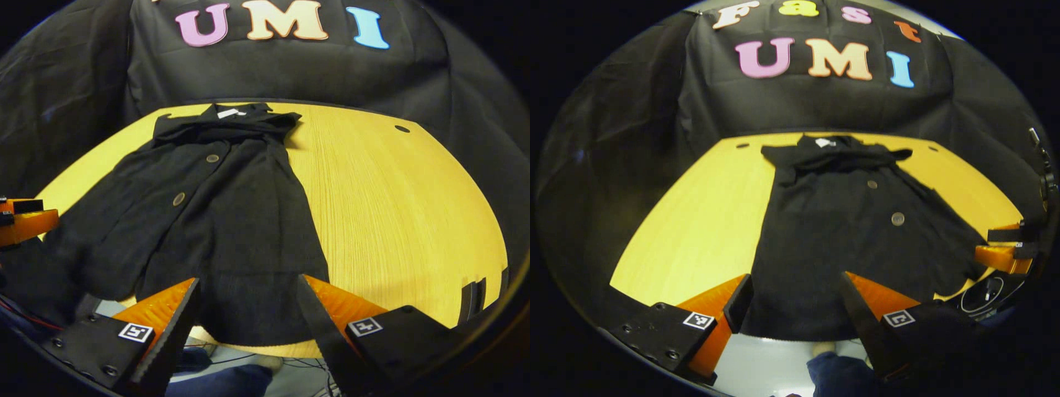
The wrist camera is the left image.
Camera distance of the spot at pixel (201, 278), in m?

Maybe 0.177 m.

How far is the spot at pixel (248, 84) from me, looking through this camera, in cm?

Looks like 83.1 cm.

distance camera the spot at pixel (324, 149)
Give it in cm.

About 39.0 cm.

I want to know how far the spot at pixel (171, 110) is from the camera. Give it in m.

About 0.690 m from the camera.

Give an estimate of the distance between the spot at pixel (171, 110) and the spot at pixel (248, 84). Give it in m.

Estimated: 0.393 m.

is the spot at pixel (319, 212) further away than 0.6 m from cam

no

